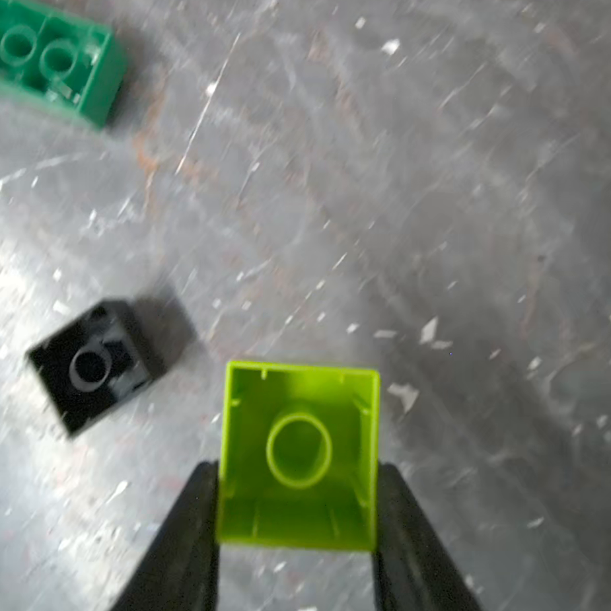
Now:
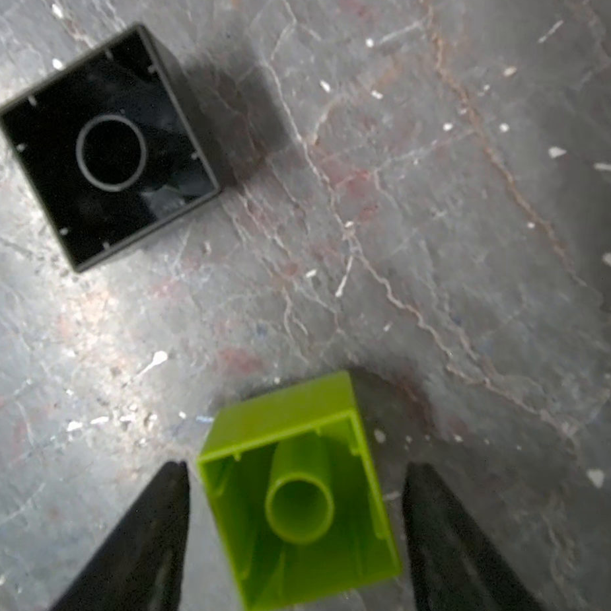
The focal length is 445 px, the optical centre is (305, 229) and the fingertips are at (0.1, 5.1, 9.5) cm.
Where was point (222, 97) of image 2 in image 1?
[155, 317]
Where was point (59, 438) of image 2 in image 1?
[53, 555]
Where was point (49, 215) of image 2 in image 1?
[53, 403]
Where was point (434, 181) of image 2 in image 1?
[285, 353]
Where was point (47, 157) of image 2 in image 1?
[52, 372]
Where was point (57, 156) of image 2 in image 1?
[58, 371]
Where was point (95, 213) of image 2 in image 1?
[81, 401]
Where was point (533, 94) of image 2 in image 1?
[335, 296]
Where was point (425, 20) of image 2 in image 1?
[269, 261]
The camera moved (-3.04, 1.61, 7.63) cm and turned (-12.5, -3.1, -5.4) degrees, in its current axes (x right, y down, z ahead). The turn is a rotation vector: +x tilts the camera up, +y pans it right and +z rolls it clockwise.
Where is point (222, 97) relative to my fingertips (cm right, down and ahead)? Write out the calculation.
In image 1: (155, 317)
Lens distortion: small, but non-square pixels can throw off triangulation
Depth by eye ≈ 10.2 cm
Right of the camera ≈ -1.9 cm
Down from the camera ≈ -2.8 cm
Offset = (right, down, depth) - fingertips = (-1.9, -2.8, 10.2) - (0.1, 5.1, 9.5) = (-2.0, -7.9, 0.7) cm
Between the fingers? no
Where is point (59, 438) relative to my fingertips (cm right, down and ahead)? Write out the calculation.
In image 1: (53, 555)
Lens distortion: small, but non-square pixels can throw off triangulation
Depth by eye ≈ 10.8 cm
Right of the camera ≈ -6.0 cm
Down from the camera ≈ 4.7 cm
Offset = (right, down, depth) - fingertips = (-6.0, 4.7, 10.8) - (0.1, 5.1, 9.5) = (-6.1, -0.4, 1.3) cm
Between the fingers? no
